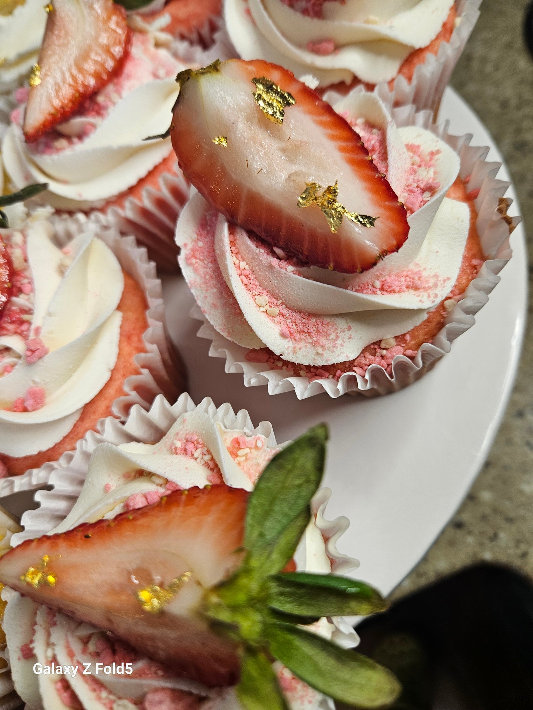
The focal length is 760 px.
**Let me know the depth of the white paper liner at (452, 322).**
6.0 in

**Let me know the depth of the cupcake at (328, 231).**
5.6 in

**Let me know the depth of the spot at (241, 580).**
4.6 in

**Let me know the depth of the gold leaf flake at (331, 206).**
5.4 in

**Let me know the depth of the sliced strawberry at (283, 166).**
5.7 in

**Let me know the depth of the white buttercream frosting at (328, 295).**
5.8 in

